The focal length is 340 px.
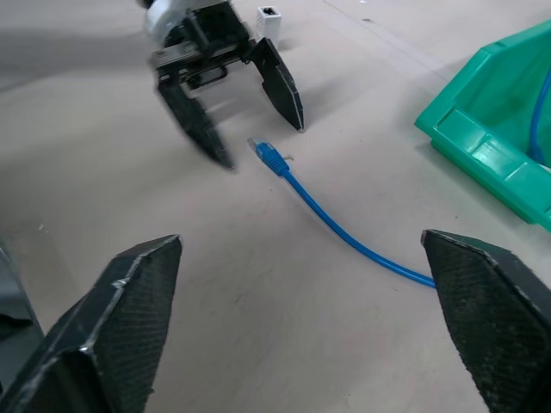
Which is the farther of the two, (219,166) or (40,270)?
(219,166)

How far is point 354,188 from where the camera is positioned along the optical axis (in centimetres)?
23.2

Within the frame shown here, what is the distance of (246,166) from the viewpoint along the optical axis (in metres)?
0.233

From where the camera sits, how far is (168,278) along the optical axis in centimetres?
9.0

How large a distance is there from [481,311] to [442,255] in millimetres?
19

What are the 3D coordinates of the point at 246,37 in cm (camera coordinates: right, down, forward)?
(-1.7, -11.8, 23.7)

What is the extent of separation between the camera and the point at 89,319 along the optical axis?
6.1 centimetres

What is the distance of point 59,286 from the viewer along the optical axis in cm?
17.5

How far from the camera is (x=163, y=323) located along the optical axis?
0.086 metres

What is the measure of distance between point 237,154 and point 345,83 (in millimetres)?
133

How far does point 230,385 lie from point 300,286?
0.061m

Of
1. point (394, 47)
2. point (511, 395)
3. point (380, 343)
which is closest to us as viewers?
point (511, 395)

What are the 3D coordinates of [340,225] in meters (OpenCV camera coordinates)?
(0.043, 0.012, 0.213)

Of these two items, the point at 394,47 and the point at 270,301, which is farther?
the point at 394,47

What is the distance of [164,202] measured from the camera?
0.686 ft

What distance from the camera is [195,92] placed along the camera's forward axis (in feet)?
0.883

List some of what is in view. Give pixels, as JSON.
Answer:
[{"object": "cable", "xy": [337, 228]}]

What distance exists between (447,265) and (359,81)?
25.7 cm
